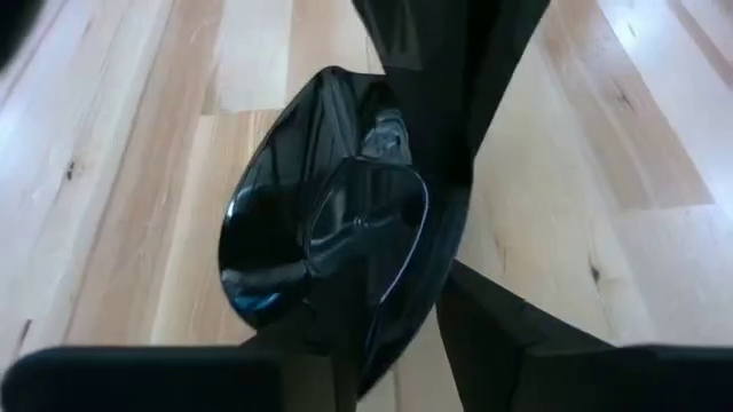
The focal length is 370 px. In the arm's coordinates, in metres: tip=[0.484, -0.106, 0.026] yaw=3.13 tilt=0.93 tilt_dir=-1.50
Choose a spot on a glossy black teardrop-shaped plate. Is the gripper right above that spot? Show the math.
Glossy black teardrop-shaped plate: pixel (326, 229)
Spot straight below the gripper: (403, 274)
Offset right in the image ≈ -0.020 m
Offset up in the image ≈ 0.008 m
Image right, in the arm's axes = (cos(yaw), sin(yaw)) = (cos(3.13), sin(3.13)) = (-1.000, 0.012)
Image up, in the arm's axes = (-sin(yaw), cos(yaw)) = (-0.012, -1.000)
Move = offset right × image right + offset up × image up = -0.020 × (-1.000, 0.012) + 0.008 × (-0.012, -1.000) = (0.020, -0.008) m
Target = tip + move = (0.484, -0.106) + (0.020, -0.008) = (0.504, -0.114) m
Distance to move = √(0.020² + (-0.008)²) = 0.022 m
Lined up (within 0.02 m)? 0.022 ≥ 0.02, so no
